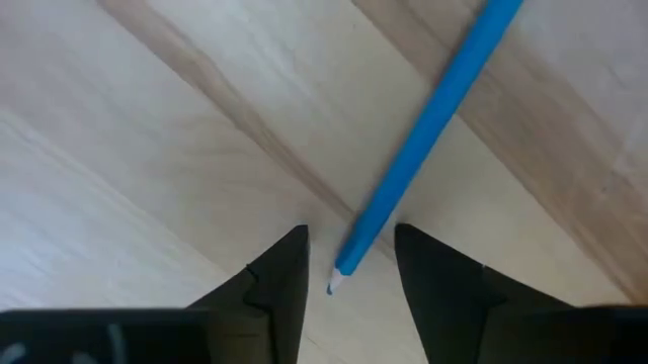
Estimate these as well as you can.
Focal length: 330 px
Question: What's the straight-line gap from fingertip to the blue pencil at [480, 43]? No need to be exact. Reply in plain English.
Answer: The blue pencil at [480, 43] lies roughly 7cm from the fingertips.

